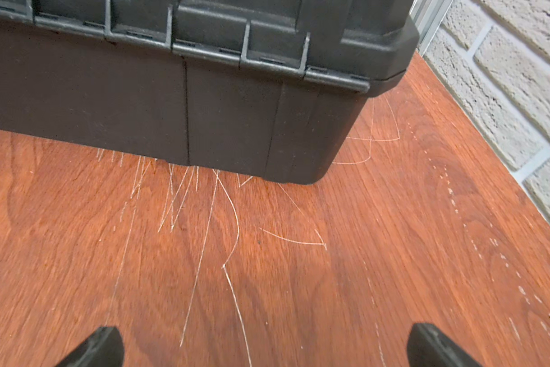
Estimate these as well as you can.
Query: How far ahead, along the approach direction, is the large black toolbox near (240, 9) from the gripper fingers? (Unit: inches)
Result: Approx. 3.2 in.
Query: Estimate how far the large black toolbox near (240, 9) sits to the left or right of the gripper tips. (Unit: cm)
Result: Left by 1.4 cm.
